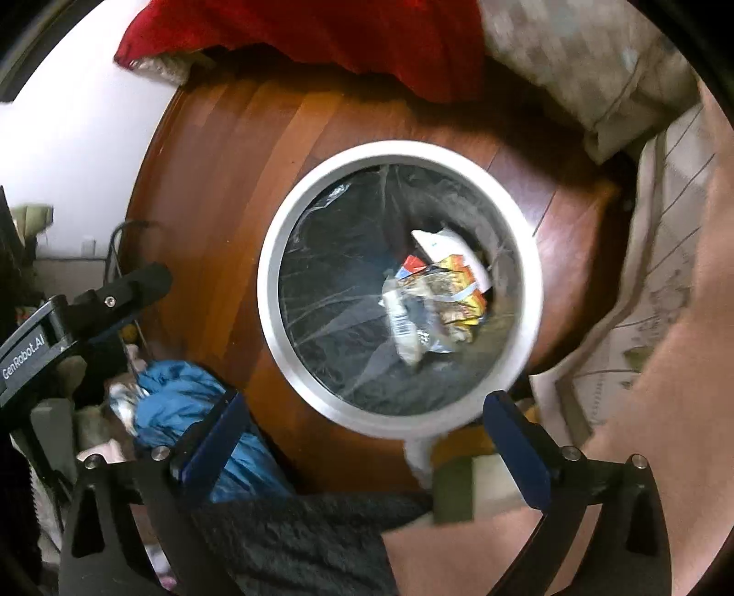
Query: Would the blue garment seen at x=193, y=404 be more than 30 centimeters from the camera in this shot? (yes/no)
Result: Yes.
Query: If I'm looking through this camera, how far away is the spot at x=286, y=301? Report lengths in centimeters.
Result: 28.3
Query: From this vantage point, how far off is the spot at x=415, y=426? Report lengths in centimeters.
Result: 22.0
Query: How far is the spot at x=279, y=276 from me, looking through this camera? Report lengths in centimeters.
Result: 27.2
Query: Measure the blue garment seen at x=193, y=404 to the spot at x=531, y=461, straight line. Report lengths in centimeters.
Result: 66.7
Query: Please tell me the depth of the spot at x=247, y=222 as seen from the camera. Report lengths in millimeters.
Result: 651
